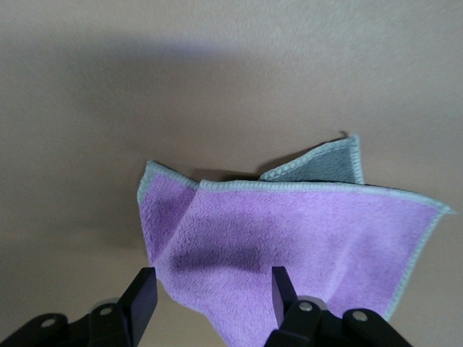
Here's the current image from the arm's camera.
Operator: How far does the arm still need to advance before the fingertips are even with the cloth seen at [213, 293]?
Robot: 5 millimeters
